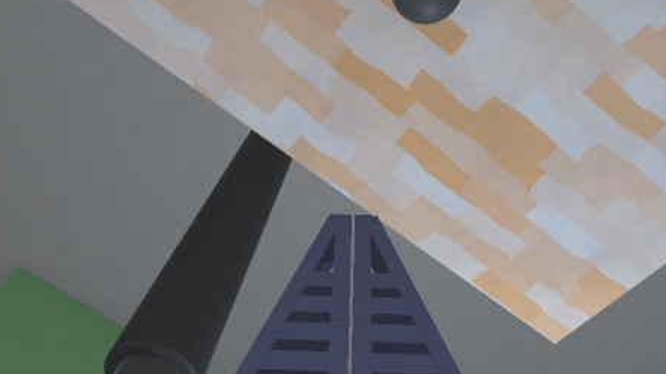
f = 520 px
- left or right to line up w/ the point at (555, 269)?
A. right
B. left
- A. right
- How far must the jaws travel forward to reach the level of the point at (555, 269)?
A. 4.8 in
B. 6.8 in
- B. 6.8 in
